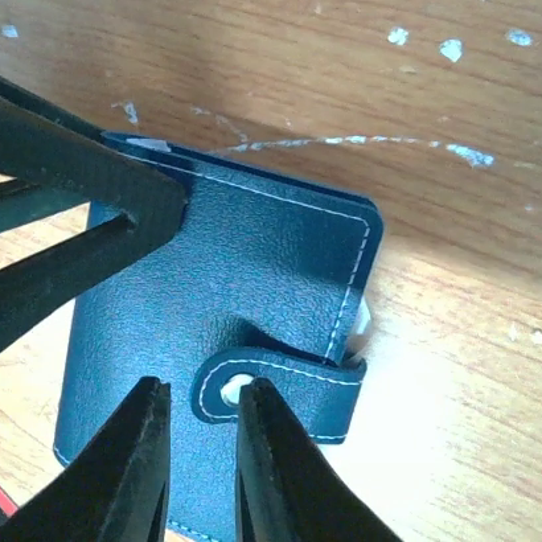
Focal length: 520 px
Question: alignment move for the card holder @ column 242, row 265, in mm?
Answer: Right by 8 millimetres and up by 4 millimetres.

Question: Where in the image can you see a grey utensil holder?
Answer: Not in the image.

